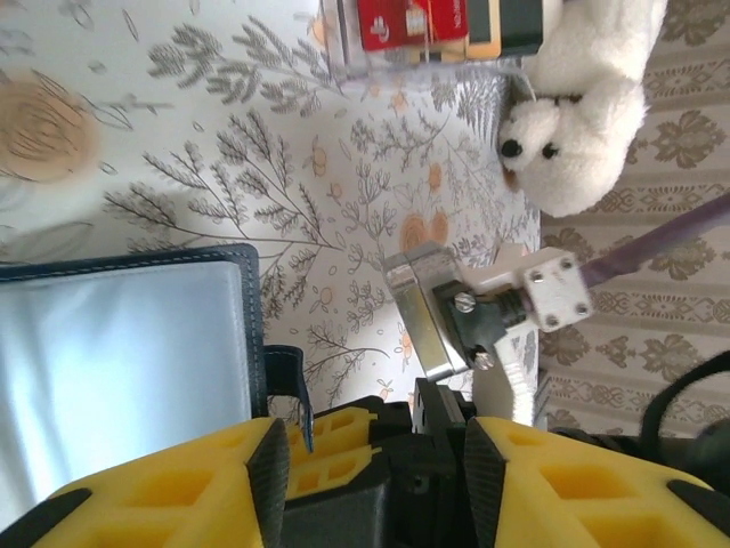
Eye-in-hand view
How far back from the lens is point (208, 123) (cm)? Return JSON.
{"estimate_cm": 16.6}
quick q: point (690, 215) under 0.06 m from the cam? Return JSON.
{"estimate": false}
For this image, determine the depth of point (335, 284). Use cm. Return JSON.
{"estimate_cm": 23.6}
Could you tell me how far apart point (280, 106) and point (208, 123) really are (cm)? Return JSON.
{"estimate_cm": 4.0}
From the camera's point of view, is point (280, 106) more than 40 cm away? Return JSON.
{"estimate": false}
